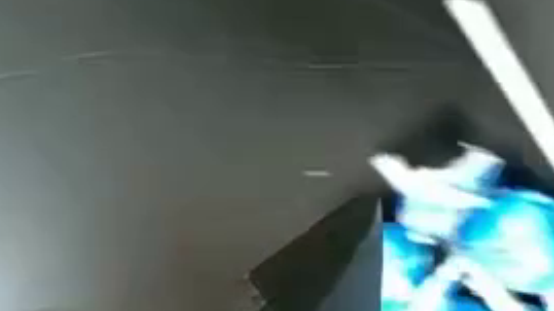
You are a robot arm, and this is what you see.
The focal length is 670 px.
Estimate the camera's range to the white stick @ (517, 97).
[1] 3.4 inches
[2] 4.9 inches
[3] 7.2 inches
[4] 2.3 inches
[2]
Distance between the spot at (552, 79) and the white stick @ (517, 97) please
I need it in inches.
0.3 inches
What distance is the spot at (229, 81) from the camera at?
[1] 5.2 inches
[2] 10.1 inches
[1]
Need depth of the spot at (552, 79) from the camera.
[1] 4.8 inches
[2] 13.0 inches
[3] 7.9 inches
[1]
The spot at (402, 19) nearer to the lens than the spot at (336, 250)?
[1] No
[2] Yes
[1]
